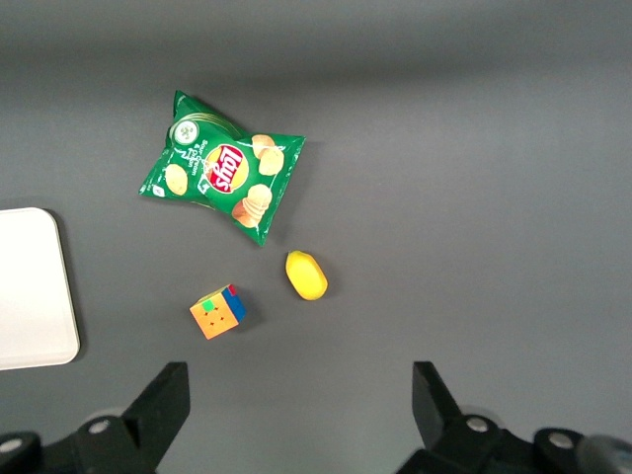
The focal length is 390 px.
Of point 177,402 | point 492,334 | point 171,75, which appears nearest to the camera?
point 177,402

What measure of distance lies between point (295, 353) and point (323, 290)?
0.127 meters

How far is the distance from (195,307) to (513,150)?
0.524 metres

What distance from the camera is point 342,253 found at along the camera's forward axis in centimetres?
60.5

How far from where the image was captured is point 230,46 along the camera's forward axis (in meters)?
0.557

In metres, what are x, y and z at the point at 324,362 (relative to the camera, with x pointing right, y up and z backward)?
(0.003, -0.208, -0.631)

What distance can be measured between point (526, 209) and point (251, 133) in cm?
43.1

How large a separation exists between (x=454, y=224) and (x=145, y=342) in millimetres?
518

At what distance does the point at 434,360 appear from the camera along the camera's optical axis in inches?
24.92

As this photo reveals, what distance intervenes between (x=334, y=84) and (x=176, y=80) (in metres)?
0.227

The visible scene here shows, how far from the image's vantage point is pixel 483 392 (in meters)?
0.648

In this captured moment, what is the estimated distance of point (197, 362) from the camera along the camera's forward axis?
62.7 centimetres

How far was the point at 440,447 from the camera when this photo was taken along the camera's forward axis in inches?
3.67

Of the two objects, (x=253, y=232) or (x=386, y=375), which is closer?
(x=253, y=232)

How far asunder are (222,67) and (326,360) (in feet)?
1.548

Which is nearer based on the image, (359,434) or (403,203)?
(403,203)

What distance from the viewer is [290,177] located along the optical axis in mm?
577

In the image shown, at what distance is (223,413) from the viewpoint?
64.4cm

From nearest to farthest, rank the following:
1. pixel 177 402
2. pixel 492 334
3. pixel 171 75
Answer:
pixel 177 402 < pixel 171 75 < pixel 492 334

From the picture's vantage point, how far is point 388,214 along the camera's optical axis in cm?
59.7

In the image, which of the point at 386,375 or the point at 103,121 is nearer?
the point at 103,121

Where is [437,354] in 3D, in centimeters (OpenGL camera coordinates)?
(18.6, -19.3, -63.2)

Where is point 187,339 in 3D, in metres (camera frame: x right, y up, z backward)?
(-0.215, -0.167, -0.623)
